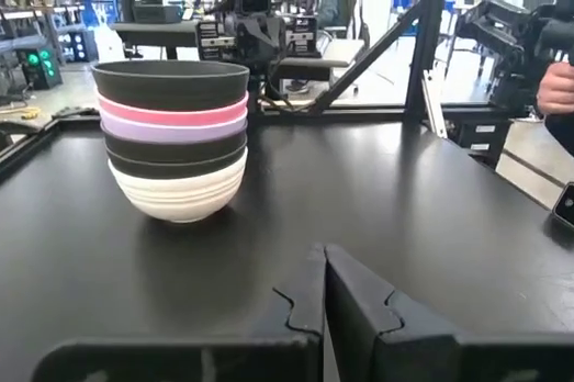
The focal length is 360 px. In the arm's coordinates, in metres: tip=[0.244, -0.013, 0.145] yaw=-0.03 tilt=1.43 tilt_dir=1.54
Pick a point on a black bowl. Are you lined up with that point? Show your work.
Black bowl: pixel (171, 80)
Spot straight below the gripper: below the picture
Gap right in the picture ≈ -0.112 m
Gap up in the picture ≈ 0.223 m
Picture right, in the arm's axes = (cos(yaw), sin(yaw)) = (cos(-0.03), sin(-0.03)) = (1.000, -0.030)
Picture up, in the arm's axes = (-sin(yaw), cos(yaw)) = (0.030, 1.000)
Move = gap right × picture right + gap up × picture up = -0.112 × (1.000, -0.030) + 0.223 × (0.030, 1.000) = (-0.105, 0.226) m
New position = tip + move = (0.244, -0.013) + (-0.105, 0.226) = (0.139, 0.213) m
Length of the move = √((-0.105)² + 0.226²) = 0.249 m
Lined up (within 0.02 m)? 0.249 ≥ 0.02, so no
